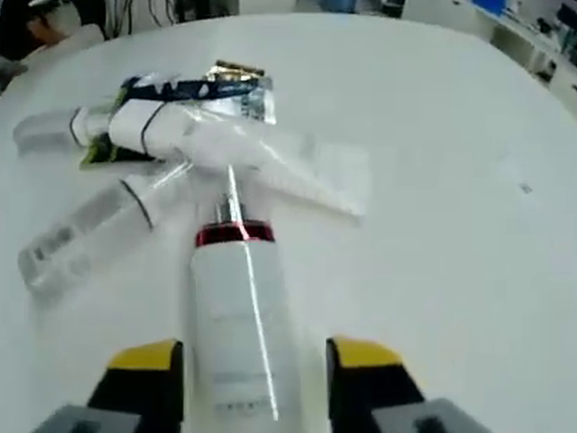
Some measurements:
Where along the depth axis is the red-collared bottle at (244, 339), counting from the camera in millimeters? Number only.
102
Say the depth of the point at (167, 258). (in millimeters) Number only.
156
Which is closer to where the photo was taken from, the point at (120, 371) or the point at (347, 301)?
point at (120, 371)
Estimate how far the point at (167, 258) lies from the red-collared bottle at (244, 339) in the physical scene. (in millimeters) Number only.
78
The point at (347, 301) from the point at (40, 405), distance in millimeters? Number only.
182
Calculate the distance from the point at (398, 50) to the point at (120, 371). (in millimeters) Number only.
498
At what distance from the camera does the point at (96, 78) appear in millimeters? Number only.
282
Find the distance between the point at (398, 50) and the camera. (in millimeters) Number only.
389
